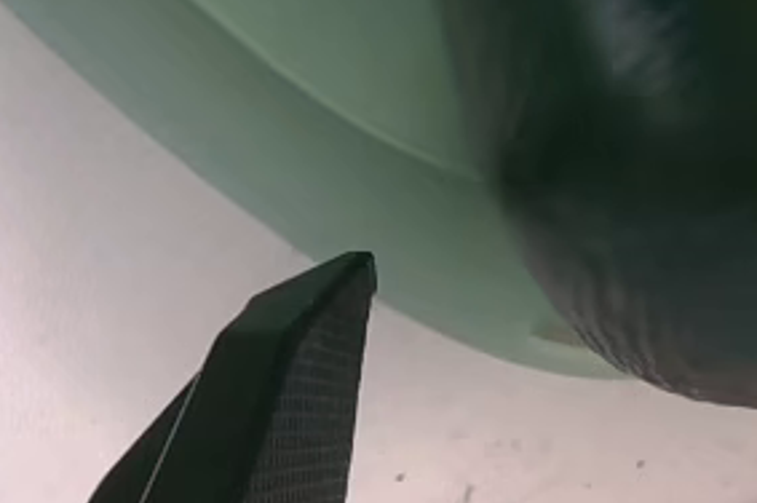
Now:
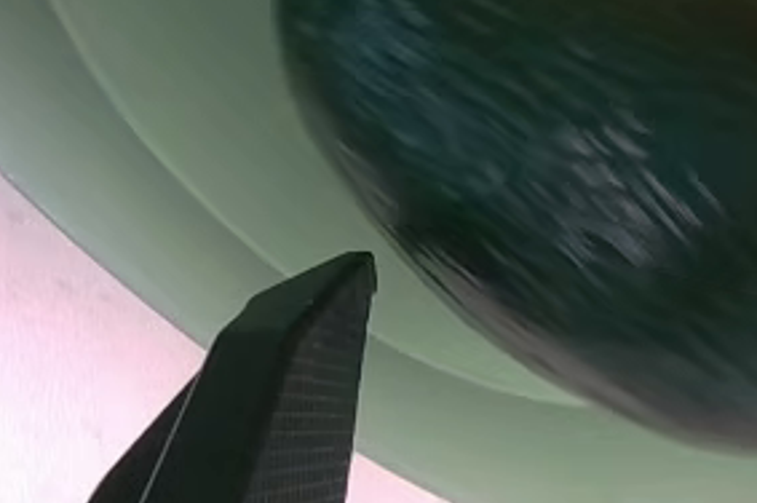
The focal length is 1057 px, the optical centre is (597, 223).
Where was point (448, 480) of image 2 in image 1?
hidden
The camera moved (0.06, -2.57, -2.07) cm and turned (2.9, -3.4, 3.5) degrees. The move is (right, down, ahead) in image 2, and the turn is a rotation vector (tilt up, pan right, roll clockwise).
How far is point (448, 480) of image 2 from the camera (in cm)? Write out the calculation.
Same point in image 1: hidden, so can't triangulate
Depth ≈ 17.1 cm
